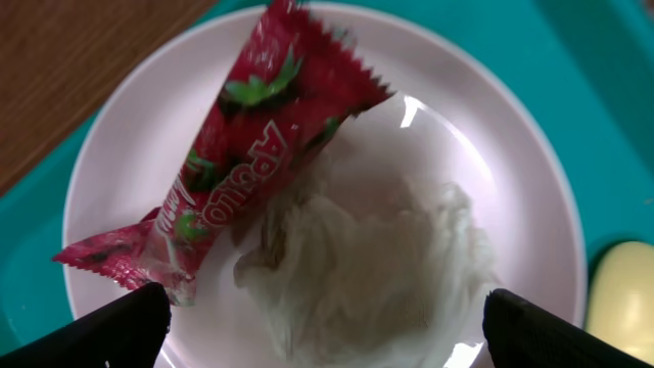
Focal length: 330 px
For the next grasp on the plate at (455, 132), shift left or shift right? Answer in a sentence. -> Relative to the end effector, the plate at (455, 132) falls on the right.
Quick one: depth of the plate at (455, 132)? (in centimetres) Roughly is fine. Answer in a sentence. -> In camera coordinates, the plate at (455, 132) has a depth of 12 cm.
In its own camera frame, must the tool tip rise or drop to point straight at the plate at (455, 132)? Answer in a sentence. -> Seen from the hand camera, aiming at the plate at (455, 132) calls for a shift up.
